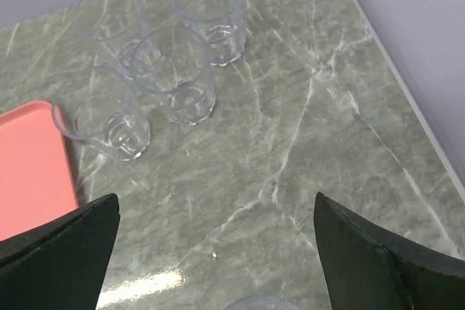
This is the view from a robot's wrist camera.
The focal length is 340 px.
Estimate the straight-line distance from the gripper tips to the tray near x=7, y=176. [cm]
38.7 cm
